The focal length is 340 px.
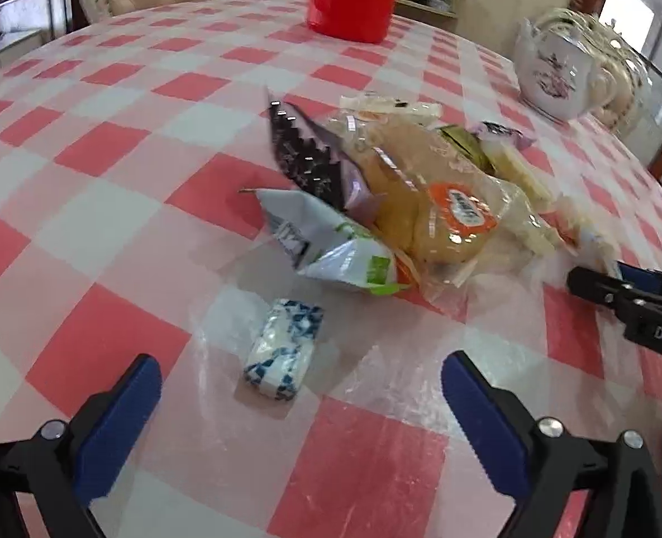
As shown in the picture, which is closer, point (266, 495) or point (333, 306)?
point (266, 495)

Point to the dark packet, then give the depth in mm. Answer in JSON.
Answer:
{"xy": [304, 156], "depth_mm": 153}

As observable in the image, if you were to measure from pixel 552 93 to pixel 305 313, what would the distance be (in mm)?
526

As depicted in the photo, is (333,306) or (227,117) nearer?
(333,306)

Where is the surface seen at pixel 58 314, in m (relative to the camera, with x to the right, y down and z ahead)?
(-0.118, 0.021, 0.115)

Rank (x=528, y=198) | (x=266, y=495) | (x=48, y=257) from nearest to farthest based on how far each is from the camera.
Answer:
(x=266, y=495) < (x=48, y=257) < (x=528, y=198)

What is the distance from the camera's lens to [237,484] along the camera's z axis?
0.319 ft

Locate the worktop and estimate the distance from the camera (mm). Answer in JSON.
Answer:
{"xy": [81, 156], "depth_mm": 179}

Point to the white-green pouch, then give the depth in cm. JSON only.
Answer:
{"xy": [332, 245], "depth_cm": 12.5}

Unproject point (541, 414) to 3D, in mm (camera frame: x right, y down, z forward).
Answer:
(104, 71, 135)

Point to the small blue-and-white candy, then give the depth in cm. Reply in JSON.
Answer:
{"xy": [285, 348], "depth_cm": 11.8}

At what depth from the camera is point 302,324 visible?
0.408 feet

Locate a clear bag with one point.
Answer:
(427, 195)

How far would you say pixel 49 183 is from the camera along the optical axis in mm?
159

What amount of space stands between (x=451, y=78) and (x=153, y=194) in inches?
17.30

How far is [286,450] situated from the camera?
109 millimetres

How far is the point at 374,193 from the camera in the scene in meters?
0.148

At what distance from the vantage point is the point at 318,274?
0.125 meters

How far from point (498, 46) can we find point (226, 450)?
1545 mm

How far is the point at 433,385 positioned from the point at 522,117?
43.5cm

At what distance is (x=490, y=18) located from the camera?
3.277 ft

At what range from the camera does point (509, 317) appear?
16.8 centimetres
